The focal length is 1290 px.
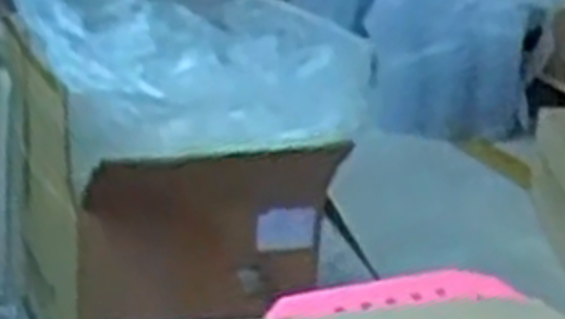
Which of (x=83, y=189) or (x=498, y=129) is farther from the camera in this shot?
(x=498, y=129)

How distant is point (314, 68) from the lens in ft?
5.502

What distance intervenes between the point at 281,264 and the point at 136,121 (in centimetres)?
33.8

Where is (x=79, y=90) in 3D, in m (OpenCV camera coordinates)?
(-0.255, -0.086, 1.630)

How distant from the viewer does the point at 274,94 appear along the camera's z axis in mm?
1652

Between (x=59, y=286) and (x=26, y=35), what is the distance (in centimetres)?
37.3

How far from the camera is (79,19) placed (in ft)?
6.029

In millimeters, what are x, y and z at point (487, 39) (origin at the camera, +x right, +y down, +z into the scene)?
(450, -264, 2864)

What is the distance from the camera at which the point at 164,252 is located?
1769 mm

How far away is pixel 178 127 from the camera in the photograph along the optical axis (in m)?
1.604

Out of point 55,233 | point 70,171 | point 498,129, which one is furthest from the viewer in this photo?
point 498,129

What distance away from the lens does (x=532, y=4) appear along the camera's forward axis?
275.5cm

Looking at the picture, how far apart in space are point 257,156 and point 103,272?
0.319m

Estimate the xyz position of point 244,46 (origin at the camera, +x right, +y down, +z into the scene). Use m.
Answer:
(-0.053, -0.158, 1.821)

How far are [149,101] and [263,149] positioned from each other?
6.04 inches

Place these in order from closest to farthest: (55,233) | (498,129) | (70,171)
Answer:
(70,171)
(55,233)
(498,129)

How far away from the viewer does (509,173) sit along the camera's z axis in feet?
8.851

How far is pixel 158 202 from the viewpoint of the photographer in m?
1.668

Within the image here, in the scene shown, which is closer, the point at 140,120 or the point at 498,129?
the point at 140,120

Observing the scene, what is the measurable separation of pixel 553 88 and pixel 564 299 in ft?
2.933

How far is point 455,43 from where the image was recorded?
281.6 centimetres

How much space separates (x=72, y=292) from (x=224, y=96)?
0.382m
